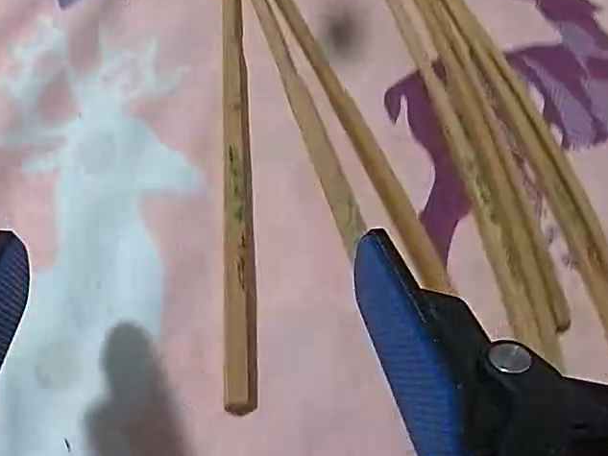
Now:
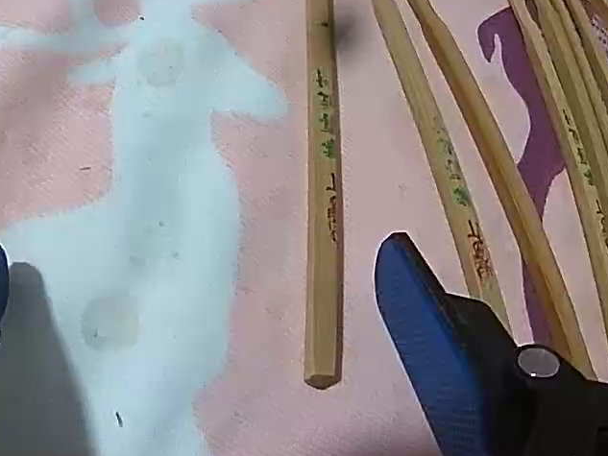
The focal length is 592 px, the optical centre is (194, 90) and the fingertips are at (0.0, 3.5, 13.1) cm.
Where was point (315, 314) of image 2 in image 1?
[231, 352]
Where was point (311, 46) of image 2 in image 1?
[226, 127]
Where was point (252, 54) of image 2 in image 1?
[173, 139]
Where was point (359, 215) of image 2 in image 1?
[269, 268]
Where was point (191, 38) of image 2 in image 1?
[121, 130]
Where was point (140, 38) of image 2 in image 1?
[78, 133]
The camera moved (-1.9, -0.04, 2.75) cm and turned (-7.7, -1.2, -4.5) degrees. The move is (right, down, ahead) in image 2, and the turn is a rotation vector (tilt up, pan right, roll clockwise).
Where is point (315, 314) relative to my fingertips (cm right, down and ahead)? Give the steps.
Match in image 1: (231, 352)
Lens distortion: too large to triangulate
Estimated depth ~ 12.2 cm
Right of the camera ~ 2.7 cm
Down from the camera ~ 4.9 cm
From the fingertips = (right, down, depth) - fingertips = (2.7, 4.9, 12.2) - (0.0, 3.5, 13.1) = (2.7, 1.4, -0.9) cm
Between the fingers? maybe
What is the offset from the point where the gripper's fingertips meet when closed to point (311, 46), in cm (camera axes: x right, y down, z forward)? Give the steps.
Match in image 1: (226, 127)
Lens distortion: small
With the camera's turn undone = (226, 127) rotated by (7.7, 1.2, 4.5) degrees = (239, 50)
Disparity in x = 239 - 311 = -72 px
Pixels from centre = 239 - 194 = 45 px
Depth = (focal length * move right - pixels from centre * move ahead) / disparity = (592 * (-1.9) - 45 * 2.75) / (-72) = (-1124.8 - 123.75) / (-72) = -1248.55 / (-72) = 17.3 cm
Right of the camera = (x - centre x) * depth / focal length = (311 - 194) * 17.3 / 592 = 3.4 cm
Down from the camera = (y - centre y) * depth / focal length = (46 - 90) * 17.3 / 592 = -1.3 cm
From the fingertips = (right, down, depth) - fingertips = (3.4, -1.3, 17.3) - (0.0, 3.5, 13.1) = (3.4, -4.8, 4.2) cm
Between the fingers? no
